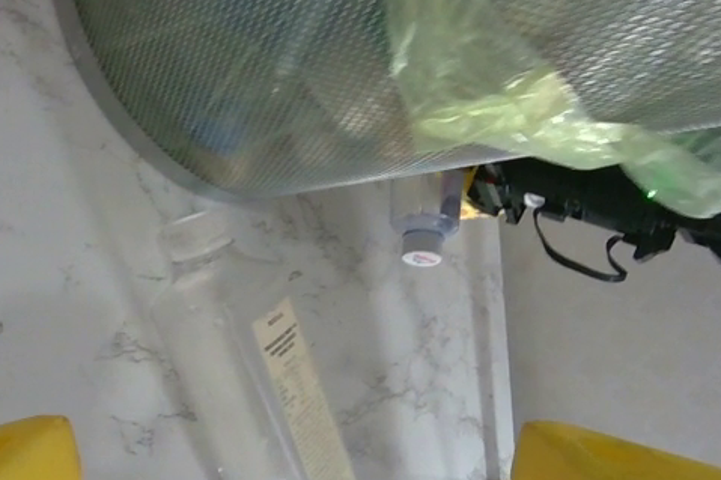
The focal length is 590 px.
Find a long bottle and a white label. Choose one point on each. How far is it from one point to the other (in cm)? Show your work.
Long bottle: pixel (226, 319), depth ~ 30.3 cm
White label: pixel (280, 339), depth ~ 28.8 cm
Gap across the image ~ 2.9 cm
Depth gap = 30.3 - 28.8 = 1.5 cm
Straight-line distance = sqrt(gap across the image**2 + depth gap**2) = sqrt(2.9**2 + 1.5**2) = 3.3 cm
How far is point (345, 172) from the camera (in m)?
0.294
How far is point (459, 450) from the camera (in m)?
0.571
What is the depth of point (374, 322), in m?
0.473
